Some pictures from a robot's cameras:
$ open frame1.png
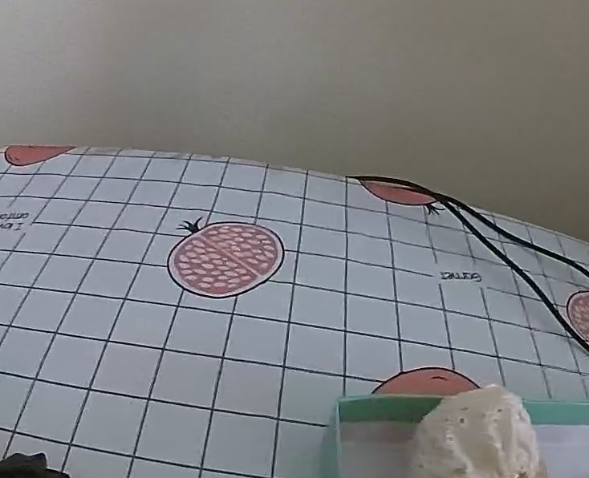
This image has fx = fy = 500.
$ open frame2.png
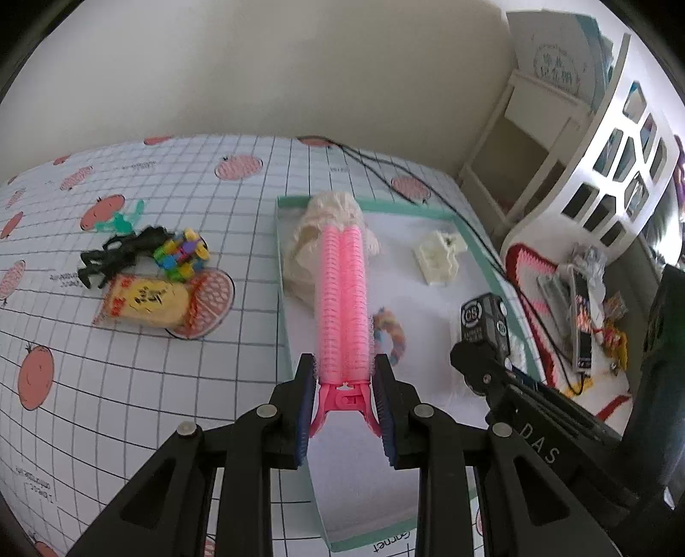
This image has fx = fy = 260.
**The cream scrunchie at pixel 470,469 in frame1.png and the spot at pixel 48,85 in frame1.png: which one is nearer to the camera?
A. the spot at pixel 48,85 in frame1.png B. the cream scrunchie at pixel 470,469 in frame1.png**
B.

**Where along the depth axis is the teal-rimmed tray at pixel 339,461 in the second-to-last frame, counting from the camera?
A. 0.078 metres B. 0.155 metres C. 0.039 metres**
B.

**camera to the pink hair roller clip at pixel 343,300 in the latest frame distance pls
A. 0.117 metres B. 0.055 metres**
A.

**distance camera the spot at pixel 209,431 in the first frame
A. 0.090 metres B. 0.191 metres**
B.

